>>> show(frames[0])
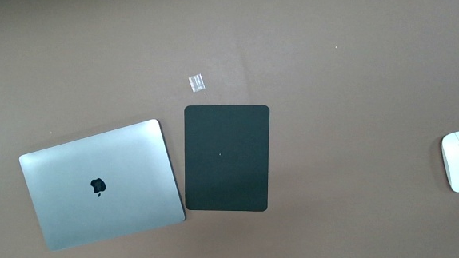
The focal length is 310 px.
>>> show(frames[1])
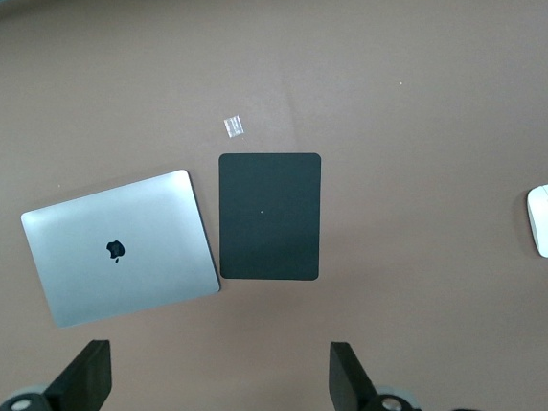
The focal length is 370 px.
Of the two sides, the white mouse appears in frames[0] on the right.
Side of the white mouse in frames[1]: right.
